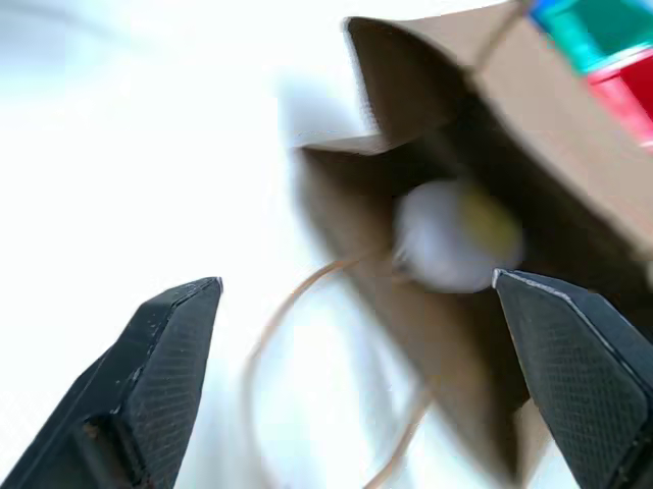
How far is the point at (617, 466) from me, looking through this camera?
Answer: 6.2 cm.
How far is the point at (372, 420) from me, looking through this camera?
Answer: 17.2 cm.
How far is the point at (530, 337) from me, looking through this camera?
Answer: 8.6 cm.
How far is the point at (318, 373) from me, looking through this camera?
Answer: 17.3 cm.
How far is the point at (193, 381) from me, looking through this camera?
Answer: 8.0 cm.
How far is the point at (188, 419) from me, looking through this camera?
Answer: 7.7 cm.
